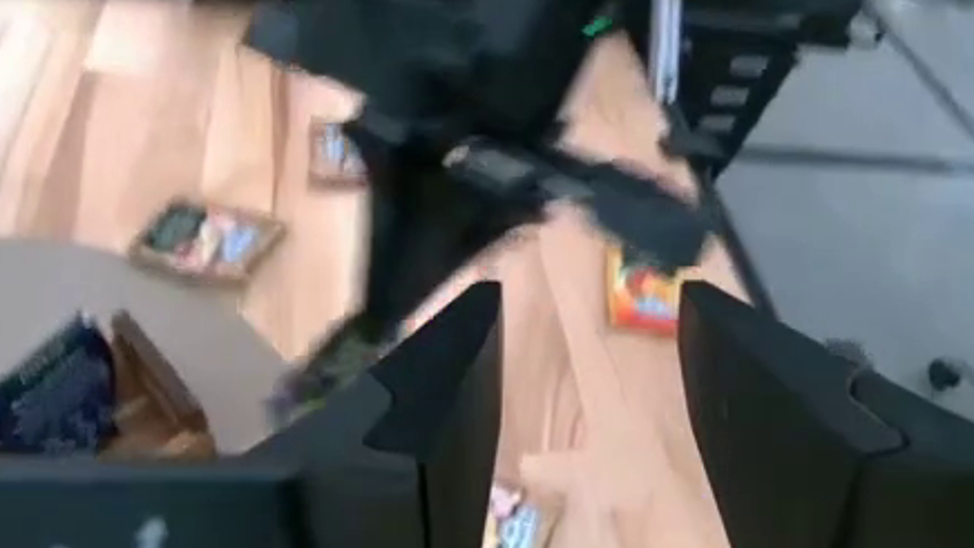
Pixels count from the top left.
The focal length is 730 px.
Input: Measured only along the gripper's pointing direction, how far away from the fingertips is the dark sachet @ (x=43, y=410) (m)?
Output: 0.161 metres.
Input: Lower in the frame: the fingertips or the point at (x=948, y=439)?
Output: The point at (x=948, y=439).
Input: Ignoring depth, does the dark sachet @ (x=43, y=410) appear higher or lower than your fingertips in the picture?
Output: Lower.
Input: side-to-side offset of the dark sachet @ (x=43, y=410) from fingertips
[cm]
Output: Left 22.0 centimetres.
